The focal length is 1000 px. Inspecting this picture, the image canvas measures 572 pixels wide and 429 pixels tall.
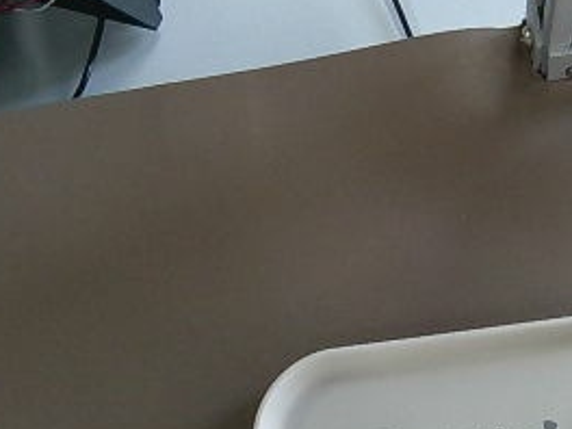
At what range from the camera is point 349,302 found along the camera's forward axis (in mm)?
407

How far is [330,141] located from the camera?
432mm

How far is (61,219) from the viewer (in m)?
0.443

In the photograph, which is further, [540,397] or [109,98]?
[109,98]

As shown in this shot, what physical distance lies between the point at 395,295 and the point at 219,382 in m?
0.079

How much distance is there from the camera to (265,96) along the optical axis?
0.446 meters

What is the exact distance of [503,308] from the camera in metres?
0.393

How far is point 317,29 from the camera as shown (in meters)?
0.573

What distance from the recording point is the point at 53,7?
606 millimetres

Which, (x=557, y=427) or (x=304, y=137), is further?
(x=304, y=137)

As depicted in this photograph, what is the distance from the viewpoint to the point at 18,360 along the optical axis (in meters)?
0.425

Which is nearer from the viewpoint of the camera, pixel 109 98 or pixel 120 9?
pixel 109 98

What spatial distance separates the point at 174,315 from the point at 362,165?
101mm

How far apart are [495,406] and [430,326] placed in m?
0.042

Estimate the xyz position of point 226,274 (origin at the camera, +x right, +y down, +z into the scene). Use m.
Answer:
(-0.025, 0.025, 0.421)

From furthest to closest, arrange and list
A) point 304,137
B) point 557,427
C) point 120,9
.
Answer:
1. point 120,9
2. point 304,137
3. point 557,427

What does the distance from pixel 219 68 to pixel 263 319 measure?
0.207 metres

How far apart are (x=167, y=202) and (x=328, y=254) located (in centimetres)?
7.4

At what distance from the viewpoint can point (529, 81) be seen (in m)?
0.424

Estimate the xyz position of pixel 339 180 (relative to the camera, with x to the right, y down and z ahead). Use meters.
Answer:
(0.023, -0.014, 0.426)

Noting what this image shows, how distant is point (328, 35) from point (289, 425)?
0.259 metres

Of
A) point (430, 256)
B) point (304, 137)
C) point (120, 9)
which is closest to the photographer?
point (430, 256)

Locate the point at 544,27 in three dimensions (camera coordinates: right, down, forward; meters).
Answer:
(0.103, -0.075, 0.398)
